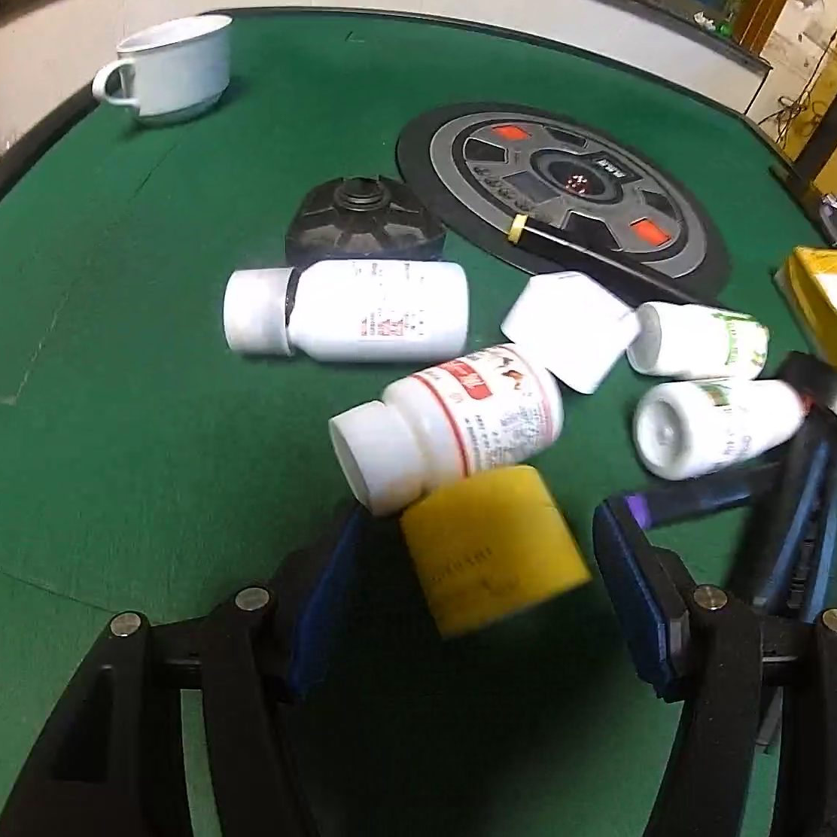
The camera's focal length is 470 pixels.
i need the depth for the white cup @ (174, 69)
19.2cm from the camera.
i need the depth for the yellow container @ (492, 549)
9.6cm from the camera.
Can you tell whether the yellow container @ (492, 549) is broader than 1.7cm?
Yes
